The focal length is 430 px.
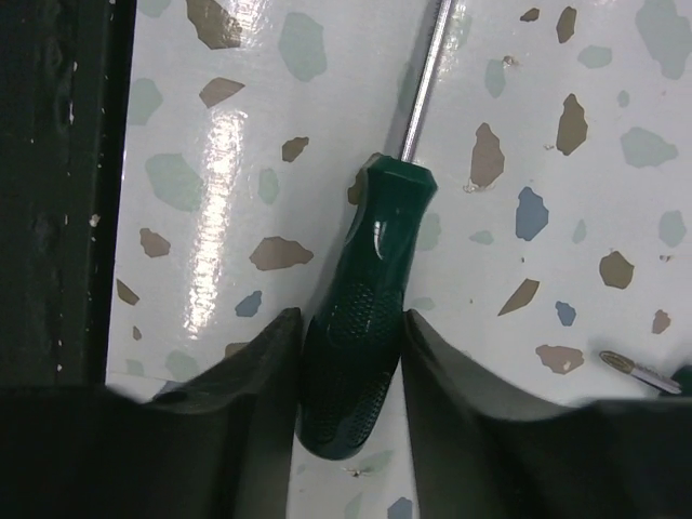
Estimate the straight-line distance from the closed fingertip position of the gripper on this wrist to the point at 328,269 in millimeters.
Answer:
18

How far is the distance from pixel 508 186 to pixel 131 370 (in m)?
0.150

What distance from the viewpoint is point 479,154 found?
14.3cm

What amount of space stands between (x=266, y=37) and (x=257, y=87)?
0.048 ft

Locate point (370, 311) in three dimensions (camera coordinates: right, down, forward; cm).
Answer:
(0.5, 1.3, 12.6)

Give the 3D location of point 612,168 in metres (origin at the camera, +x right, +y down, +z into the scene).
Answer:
(0.091, -0.034, 0.148)

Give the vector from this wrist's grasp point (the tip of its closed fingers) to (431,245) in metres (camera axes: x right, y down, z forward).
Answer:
(0.029, -0.025, 0.001)

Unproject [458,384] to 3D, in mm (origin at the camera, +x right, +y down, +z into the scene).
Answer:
(20, 23, 81)

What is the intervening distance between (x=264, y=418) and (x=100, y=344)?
9.9 centimetres

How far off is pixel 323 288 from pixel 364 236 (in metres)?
0.034

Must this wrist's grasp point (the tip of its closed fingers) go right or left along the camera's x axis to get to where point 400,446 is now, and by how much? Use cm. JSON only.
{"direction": "right", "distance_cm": 2.0}

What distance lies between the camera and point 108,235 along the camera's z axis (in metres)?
0.140

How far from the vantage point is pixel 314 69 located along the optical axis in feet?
0.434

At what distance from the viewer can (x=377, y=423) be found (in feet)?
0.550

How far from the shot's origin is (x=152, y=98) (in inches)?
5.14

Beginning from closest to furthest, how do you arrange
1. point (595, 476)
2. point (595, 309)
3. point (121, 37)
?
point (595, 476) → point (121, 37) → point (595, 309)

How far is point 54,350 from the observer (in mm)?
146

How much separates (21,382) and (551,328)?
7.65 inches

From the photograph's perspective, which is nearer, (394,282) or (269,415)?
(269,415)

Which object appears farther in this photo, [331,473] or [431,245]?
[331,473]

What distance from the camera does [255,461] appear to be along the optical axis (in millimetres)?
75

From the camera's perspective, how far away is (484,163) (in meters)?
0.144

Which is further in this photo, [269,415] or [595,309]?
[595,309]

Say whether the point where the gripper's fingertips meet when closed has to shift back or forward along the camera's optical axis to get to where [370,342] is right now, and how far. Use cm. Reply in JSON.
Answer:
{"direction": "back", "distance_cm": 2.2}

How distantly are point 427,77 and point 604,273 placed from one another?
0.320 ft

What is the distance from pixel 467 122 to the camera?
140 millimetres

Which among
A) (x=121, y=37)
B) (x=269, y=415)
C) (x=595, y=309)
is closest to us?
(x=269, y=415)
